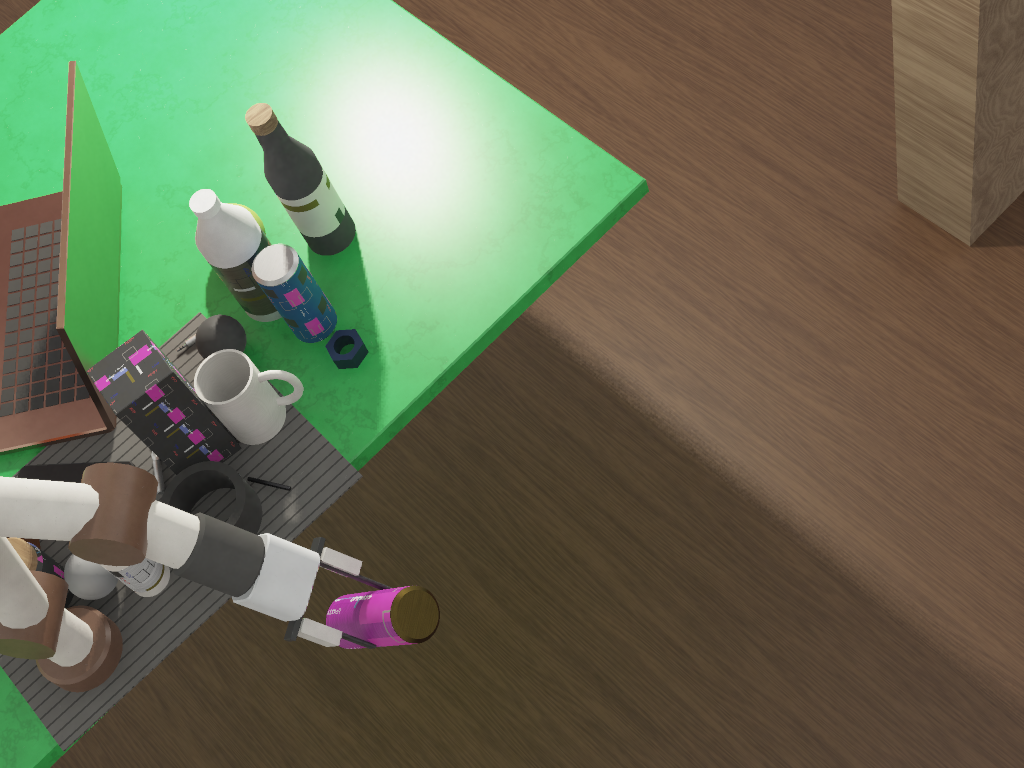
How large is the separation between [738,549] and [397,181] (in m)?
0.896

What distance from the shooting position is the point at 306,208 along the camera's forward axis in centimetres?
173.1

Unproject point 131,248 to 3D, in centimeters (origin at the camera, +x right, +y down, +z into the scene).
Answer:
(-46.1, -16.4, 188.9)

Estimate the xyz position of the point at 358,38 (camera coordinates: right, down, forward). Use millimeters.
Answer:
(-193, -435, 1962)

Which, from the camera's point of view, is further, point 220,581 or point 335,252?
point 335,252

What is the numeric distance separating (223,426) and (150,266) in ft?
0.936

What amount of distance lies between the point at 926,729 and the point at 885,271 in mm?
765

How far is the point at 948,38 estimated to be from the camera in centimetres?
215.8

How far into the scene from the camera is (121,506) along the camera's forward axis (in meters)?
1.327

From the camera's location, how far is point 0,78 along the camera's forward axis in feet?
6.818

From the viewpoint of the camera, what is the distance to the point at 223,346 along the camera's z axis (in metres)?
1.730

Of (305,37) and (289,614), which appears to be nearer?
(289,614)

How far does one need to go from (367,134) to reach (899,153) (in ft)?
3.317

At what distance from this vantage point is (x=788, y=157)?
2722 millimetres

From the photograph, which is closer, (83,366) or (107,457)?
(83,366)

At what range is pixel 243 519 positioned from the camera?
1629mm

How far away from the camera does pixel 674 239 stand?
2.698 meters
